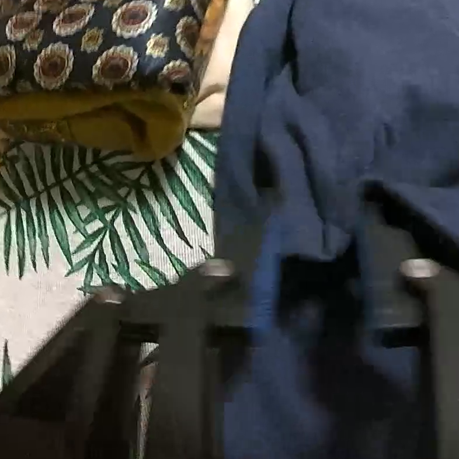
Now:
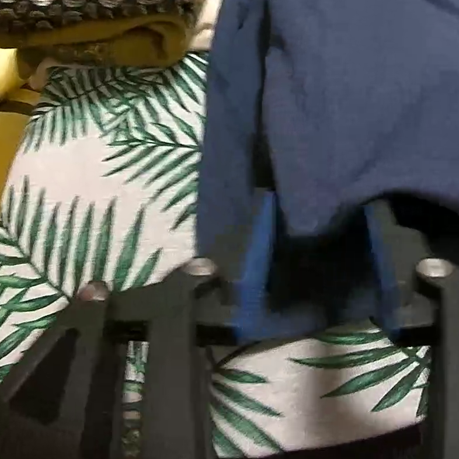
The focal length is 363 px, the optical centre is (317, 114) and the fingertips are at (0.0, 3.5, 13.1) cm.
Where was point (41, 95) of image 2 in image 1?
out of view
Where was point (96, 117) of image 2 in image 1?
[60, 237]
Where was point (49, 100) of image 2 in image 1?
[2, 194]
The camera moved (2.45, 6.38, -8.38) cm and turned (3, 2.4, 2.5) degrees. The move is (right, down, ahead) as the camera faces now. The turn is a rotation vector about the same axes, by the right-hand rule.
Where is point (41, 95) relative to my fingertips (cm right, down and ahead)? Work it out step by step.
Match in image 1: out of view, so can't triangulate
Depth ~ 20.6 cm
Right of the camera ~ -19.9 cm
Down from the camera ~ -1.4 cm
From the fingertips = (right, down, depth) - fingertips = (-19.9, -1.4, 20.6) - (0.0, 3.5, 13.1) = (-19.9, -4.9, 7.5) cm
Is that point where the fingertips would close? no
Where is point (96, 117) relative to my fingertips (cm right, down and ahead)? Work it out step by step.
Match in image 1: (60, 237)
Lens distortion: too large to triangulate
Depth ~ 20.0 cm
Right of the camera ~ -14.1 cm
Down from the camera ~ 0.2 cm
From the fingertips = (right, down, depth) - fingertips = (-14.1, 0.2, 20.0) - (0.0, 3.5, 13.1) = (-14.1, -3.3, 6.9) cm
Is that point where the fingertips would close? no
